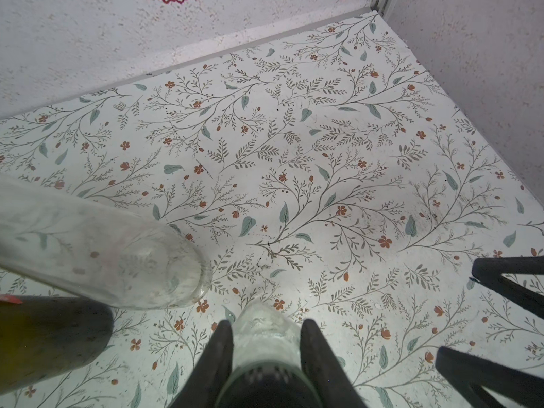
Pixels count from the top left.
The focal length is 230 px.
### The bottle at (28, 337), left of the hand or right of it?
left

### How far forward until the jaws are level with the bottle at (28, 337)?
7 cm

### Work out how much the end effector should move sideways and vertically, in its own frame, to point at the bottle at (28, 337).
left by 21 cm / down by 10 cm

